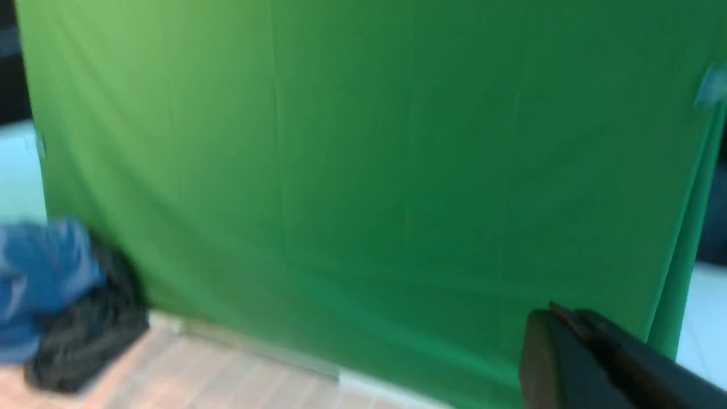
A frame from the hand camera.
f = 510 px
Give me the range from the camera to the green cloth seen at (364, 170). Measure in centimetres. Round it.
66 cm
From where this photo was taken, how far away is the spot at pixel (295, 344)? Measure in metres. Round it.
0.81 m
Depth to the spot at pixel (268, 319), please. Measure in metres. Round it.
0.82 m
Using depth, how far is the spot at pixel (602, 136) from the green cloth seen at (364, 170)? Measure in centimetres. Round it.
28 cm
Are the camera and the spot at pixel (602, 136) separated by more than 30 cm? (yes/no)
yes
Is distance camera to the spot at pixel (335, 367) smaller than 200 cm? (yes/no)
yes
